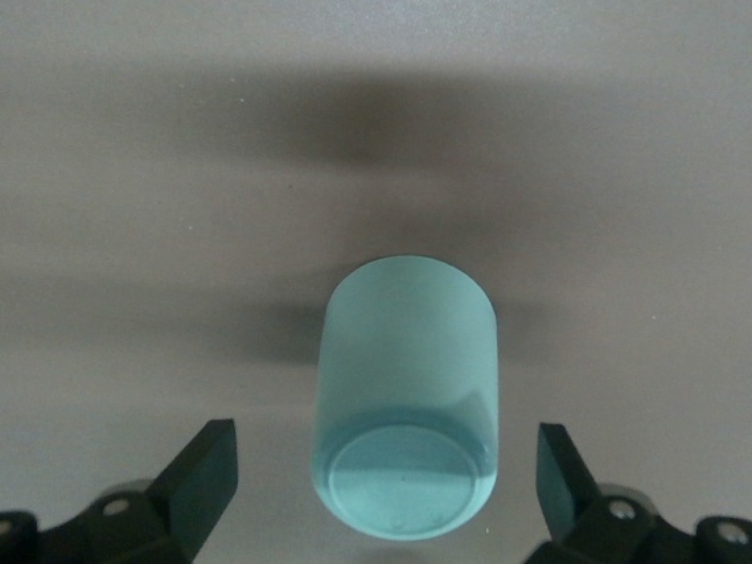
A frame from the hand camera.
- how far from the blue cup are the gripper tips right now
Give it in inches.
- Approx. 0.9 inches.
